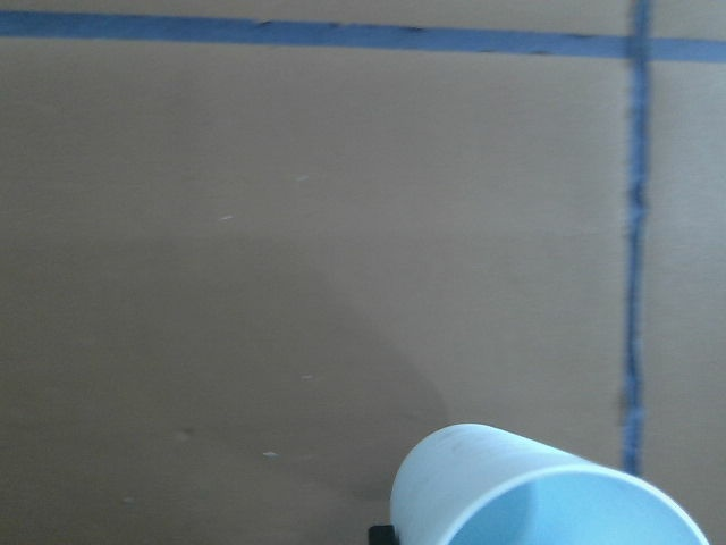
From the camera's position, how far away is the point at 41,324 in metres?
0.21

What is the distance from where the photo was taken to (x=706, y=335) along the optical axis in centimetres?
24.6

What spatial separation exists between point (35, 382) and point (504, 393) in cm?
19.3

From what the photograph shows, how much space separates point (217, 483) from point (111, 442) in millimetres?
45

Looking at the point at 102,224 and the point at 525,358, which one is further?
the point at 525,358

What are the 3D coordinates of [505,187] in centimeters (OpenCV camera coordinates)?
(6.2, -3.8, 23.0)

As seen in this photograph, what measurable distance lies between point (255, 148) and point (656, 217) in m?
0.18

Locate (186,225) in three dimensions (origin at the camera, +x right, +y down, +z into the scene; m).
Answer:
(-0.071, -0.020, 0.212)

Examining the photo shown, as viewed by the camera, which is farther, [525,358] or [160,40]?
[525,358]

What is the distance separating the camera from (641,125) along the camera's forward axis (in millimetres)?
238

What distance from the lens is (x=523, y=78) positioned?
22.9 cm

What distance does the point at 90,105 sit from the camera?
20.6 cm

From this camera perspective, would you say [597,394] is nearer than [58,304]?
No

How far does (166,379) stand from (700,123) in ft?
0.86

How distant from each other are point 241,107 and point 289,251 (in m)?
0.06

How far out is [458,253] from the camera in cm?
22.8

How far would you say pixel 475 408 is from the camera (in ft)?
0.76

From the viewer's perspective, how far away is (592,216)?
236mm

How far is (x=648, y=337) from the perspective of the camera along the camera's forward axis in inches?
9.52

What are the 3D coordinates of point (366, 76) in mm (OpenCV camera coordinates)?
(1, -83, 220)

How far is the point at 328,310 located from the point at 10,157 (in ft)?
0.45
